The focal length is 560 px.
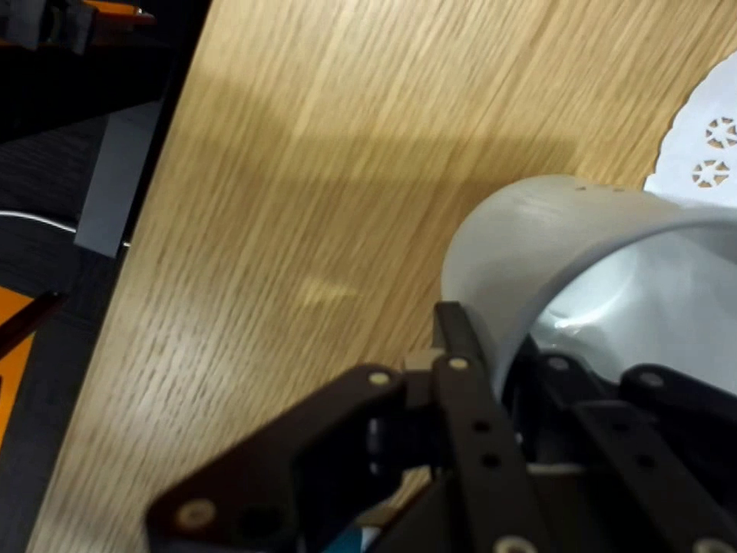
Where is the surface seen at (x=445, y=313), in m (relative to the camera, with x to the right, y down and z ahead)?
(0.022, 0.010, 0.158)

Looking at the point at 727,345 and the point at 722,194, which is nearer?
the point at 727,345

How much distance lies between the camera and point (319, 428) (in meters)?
0.103

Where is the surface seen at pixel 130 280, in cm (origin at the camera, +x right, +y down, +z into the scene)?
(-9.3, 0.2, 22.1)

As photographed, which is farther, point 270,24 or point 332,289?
point 332,289

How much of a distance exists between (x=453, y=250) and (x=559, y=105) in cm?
6.8

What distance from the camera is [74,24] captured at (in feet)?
0.811

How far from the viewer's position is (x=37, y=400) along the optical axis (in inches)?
42.03

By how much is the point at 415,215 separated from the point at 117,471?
17.6 centimetres

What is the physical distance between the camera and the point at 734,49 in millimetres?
202

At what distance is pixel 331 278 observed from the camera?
0.741 ft

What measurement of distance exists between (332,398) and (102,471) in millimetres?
191

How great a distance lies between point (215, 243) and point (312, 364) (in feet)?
0.214

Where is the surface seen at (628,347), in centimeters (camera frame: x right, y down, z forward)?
(9.0, 2.5, 19.5)

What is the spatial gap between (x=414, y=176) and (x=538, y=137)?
0.157 ft

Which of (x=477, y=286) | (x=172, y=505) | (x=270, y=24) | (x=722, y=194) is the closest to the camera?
(x=172, y=505)

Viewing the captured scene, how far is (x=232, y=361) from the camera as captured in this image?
23.7cm

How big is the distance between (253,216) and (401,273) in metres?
0.062

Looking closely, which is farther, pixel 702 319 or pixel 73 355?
pixel 73 355

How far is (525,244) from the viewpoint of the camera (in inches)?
5.69

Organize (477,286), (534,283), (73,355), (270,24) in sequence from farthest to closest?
(73,355), (270,24), (477,286), (534,283)

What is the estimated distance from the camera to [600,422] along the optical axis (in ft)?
0.323

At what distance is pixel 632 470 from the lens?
8.6 cm
